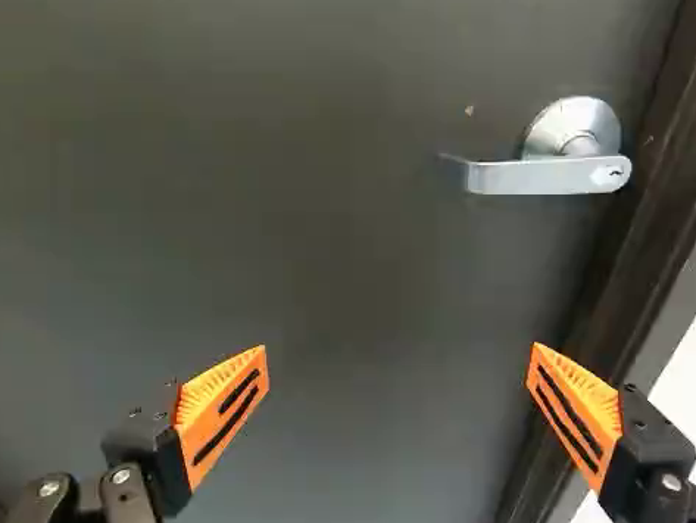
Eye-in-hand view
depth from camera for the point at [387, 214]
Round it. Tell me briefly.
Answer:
Looking through the camera, the point at [387, 214] is about 34 centimeters away.
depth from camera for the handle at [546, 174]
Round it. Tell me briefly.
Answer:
Looking through the camera, the handle at [546, 174] is about 25 centimeters away.
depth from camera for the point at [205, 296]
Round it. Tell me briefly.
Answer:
Looking through the camera, the point at [205, 296] is about 39 centimeters away.
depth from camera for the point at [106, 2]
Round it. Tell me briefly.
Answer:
Looking through the camera, the point at [106, 2] is about 27 centimeters away.
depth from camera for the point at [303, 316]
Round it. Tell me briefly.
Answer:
Looking through the camera, the point at [303, 316] is about 40 centimeters away.
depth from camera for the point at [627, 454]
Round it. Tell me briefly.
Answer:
Looking through the camera, the point at [627, 454] is about 10 centimeters away.
